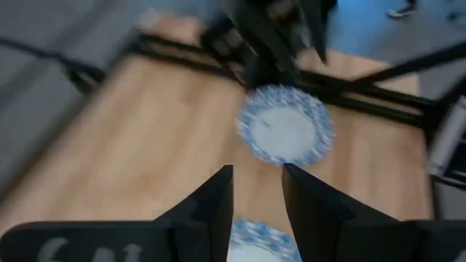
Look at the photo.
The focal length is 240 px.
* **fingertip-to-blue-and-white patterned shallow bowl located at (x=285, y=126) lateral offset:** Right by 10 centimeters.
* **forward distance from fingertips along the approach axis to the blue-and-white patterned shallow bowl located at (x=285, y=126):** 38 centimeters.
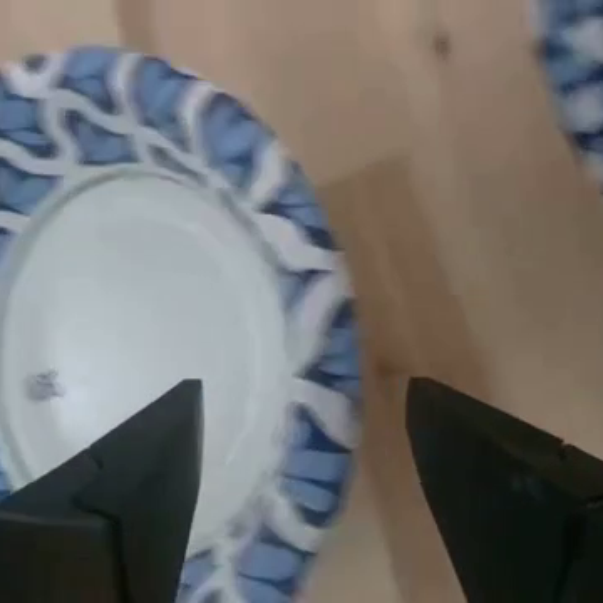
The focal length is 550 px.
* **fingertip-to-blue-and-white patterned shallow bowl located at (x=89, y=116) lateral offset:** Left by 6 centimeters.
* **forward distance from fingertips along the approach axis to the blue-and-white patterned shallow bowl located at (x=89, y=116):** 7 centimeters.
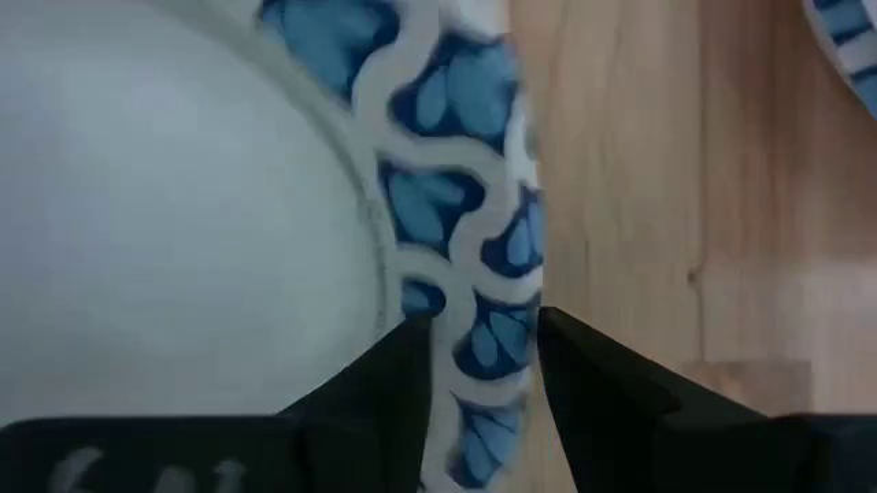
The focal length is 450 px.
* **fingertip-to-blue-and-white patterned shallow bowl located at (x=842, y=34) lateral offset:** Right by 10 centimeters.
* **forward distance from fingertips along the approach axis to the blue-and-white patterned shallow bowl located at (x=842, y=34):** 4 centimeters.
